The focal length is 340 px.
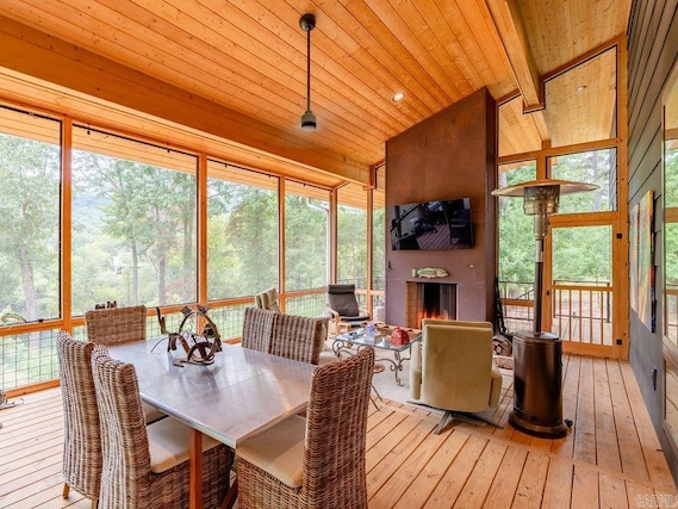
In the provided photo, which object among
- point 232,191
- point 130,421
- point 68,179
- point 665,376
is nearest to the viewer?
point 130,421

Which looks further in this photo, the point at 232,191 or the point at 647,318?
the point at 232,191

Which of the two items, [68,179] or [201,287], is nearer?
[68,179]

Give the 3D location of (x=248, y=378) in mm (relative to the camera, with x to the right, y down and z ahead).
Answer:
(-529, 719, 1981)

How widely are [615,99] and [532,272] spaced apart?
106 inches

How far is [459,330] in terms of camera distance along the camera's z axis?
2755mm

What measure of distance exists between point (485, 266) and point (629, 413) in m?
2.38

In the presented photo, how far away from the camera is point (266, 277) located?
5781mm

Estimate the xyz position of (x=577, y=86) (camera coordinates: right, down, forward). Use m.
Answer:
(3.65, -2.58, 5.40)

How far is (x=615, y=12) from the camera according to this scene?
4274 mm

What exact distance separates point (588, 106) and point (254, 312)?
6.19 meters

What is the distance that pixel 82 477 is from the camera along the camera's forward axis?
1784mm

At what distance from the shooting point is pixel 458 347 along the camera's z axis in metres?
2.77

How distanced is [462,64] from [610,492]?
178 inches

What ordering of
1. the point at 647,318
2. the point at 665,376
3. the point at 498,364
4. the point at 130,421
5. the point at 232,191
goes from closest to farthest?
the point at 130,421
the point at 665,376
the point at 647,318
the point at 498,364
the point at 232,191

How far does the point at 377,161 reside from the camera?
6843mm

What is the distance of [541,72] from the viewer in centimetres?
527

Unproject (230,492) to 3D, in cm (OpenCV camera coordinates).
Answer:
(-59, 130, 185)

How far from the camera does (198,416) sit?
1512mm

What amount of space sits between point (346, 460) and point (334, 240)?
5.61 meters

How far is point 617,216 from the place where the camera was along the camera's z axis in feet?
15.8

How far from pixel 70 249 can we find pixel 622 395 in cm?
590

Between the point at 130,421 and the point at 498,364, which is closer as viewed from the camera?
the point at 130,421
